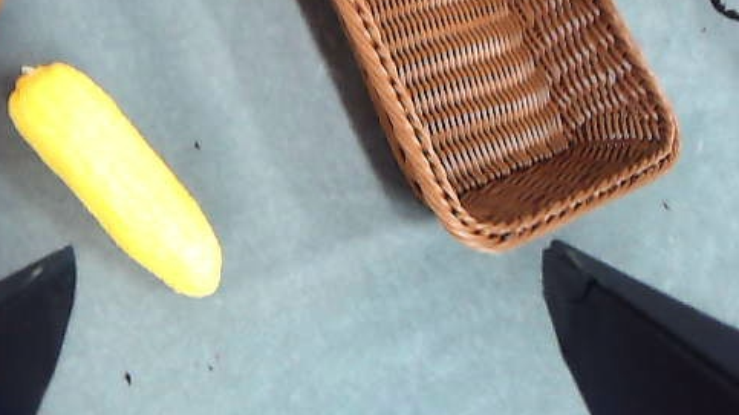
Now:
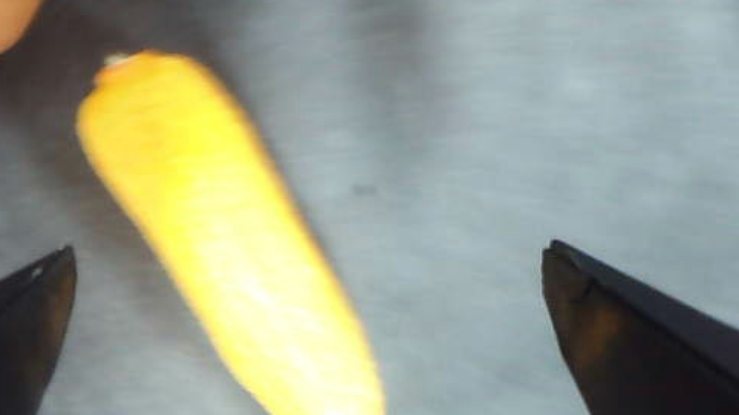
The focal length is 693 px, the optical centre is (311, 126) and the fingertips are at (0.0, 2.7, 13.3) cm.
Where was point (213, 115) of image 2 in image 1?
[92, 91]
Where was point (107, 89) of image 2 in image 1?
[24, 84]
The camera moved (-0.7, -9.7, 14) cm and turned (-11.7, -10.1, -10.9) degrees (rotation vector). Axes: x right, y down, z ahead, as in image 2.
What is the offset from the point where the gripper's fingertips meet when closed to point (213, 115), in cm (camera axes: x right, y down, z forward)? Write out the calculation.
Same point in image 1: (92, 91)
Lens distortion: small
With the camera's turn undone = (92, 91) rotated by (11.7, 10.1, 10.9) degrees = (239, -80)
Disparity in y = -80 - 115 = -195 px
Pixels from centre = -80 - 126 = -206 px
Depth = (focal length · move down - pixels from centre · move ahead) / disparity = (693 · (-9.7) - (-206) · 14) / (-195) = (-6722.1 - (-2884)) / (-195) = -3838.1 / (-195) = 19.7 cm
Right of the camera = (x - centre x) · depth / focal length = (213 - 311) · 19.7 / 693 = -2.8 cm
Down from the camera = (y - centre y) · depth / focal length = (115 - 126) · 19.7 / 693 = -0.3 cm
Offset = (right, down, depth) - fingertips = (-2.8, -0.3, 19.7) - (0.0, 2.7, 13.3) = (-2.8, -3.0, 6.4) cm
Would the fingertips close on that exact spot? no
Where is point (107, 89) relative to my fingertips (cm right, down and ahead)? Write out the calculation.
Same point in image 1: (24, 84)
Lens distortion: small
With the camera's turn undone = (24, 84) rotated by (11.7, 10.1, 10.9) degrees = (176, -97)
Disparity in y = -97 - 89 = -186 px
Pixels from centre = -97 - 126 = -223 px
Depth = (focal length · move down - pixels from centre · move ahead) / disparity = (693 · (-9.7) - (-223) · 14) / (-186) = (-6722.1 - (-3122)) / (-186) = -3600.1 / (-186) = 19.4 cm
Right of the camera = (x - centre x) · depth / focal length = (107 - 311) · 19.4 / 693 = -5.7 cm
Down from the camera = (y - centre y) · depth / focal length = (89 - 126) · 19.4 / 693 = -1.0 cm
Offset = (right, down, depth) - fingertips = (-5.7, -1.0, 19.4) - (0.0, 2.7, 13.3) = (-5.7, -3.7, 6.1) cm
Would the fingertips close on that exact spot? no
